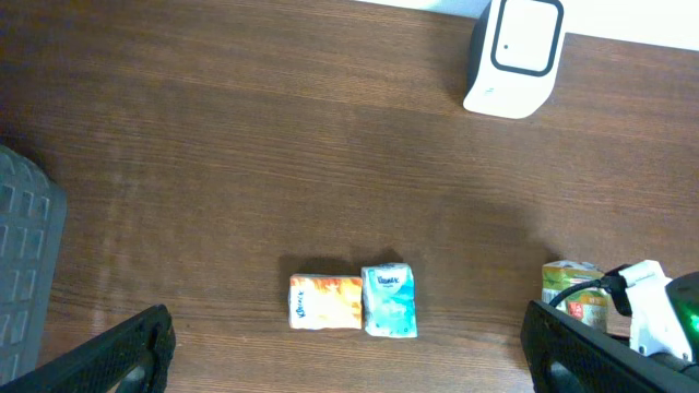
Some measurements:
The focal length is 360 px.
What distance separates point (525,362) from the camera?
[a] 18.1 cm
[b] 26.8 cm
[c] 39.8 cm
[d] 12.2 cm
c

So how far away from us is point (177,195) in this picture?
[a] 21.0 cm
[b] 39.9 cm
b

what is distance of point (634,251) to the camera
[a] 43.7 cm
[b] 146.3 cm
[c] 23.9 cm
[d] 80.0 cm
a

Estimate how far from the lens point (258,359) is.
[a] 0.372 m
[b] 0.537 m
a

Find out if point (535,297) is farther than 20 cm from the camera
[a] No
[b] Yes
b

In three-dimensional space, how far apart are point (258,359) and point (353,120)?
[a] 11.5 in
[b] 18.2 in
a

